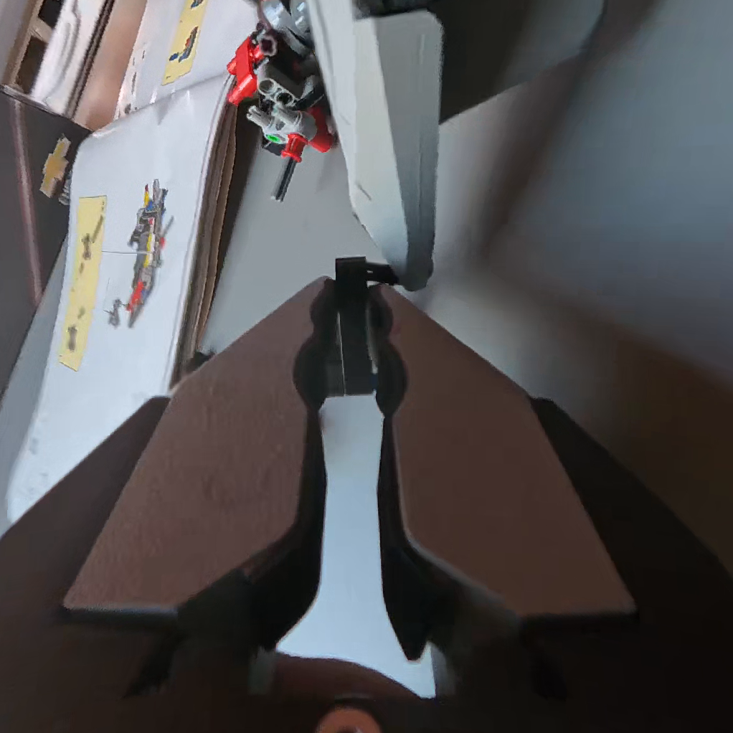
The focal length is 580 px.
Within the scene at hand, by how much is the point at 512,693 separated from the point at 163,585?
39mm

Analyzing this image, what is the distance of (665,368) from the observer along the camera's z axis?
11.5 centimetres

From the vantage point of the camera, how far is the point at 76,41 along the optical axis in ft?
1.719

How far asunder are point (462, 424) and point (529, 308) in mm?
58

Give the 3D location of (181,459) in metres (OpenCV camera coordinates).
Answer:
(-0.027, 0.013, 0.084)

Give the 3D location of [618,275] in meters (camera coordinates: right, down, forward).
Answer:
(0.054, -0.020, 0.125)

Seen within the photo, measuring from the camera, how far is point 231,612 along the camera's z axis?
0.220 ft

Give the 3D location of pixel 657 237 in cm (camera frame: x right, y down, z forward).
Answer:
(6.0, -2.7, 12.1)

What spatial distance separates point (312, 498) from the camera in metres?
0.079

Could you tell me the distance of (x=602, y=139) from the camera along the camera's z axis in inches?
5.26

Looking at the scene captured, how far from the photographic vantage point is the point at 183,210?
25.7cm

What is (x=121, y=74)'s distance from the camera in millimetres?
409

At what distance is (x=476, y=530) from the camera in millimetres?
75

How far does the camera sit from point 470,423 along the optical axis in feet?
0.299
